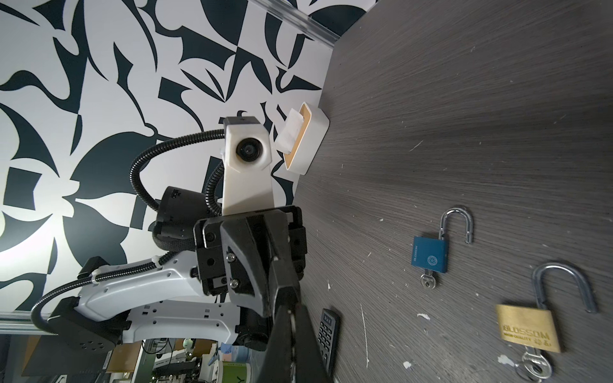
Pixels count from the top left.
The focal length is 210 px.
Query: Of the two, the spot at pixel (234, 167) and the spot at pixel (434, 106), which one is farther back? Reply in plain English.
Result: The spot at pixel (434, 106), by depth.
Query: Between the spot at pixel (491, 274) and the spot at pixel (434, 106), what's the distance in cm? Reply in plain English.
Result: Roughly 21.4 cm.
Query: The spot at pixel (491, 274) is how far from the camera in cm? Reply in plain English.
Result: Maybe 20.6 cm.
